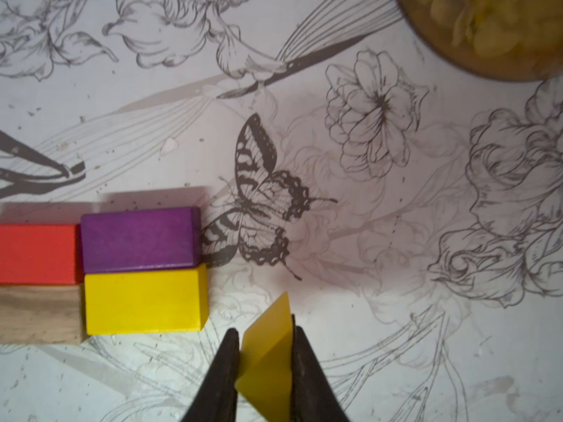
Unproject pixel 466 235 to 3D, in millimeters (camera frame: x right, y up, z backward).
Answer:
(102, -12, -140)

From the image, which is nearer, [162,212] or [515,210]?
[162,212]

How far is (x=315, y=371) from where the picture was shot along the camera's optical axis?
0.237 feet

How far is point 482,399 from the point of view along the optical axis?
14.4cm

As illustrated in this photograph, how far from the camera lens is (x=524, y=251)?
5.60 inches

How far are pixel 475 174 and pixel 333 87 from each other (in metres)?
0.090

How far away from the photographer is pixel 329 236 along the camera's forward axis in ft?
0.449

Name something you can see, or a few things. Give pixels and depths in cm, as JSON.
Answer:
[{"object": "yellow triangle", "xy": [266, 347], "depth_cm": 8.2}]

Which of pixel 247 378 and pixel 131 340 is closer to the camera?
pixel 247 378

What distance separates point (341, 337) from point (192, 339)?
3.37 inches

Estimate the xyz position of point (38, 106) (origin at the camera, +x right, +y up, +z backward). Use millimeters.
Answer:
(-142, 57, -127)

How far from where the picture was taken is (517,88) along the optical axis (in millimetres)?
139

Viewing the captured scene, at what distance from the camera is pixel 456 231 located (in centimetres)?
14.0

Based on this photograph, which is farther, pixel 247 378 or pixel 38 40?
pixel 38 40

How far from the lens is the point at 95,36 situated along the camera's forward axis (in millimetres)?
127

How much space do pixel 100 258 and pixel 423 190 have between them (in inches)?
6.97

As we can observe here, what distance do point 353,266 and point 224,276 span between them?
0.240ft

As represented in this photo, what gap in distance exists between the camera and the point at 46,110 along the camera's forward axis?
0.127 meters
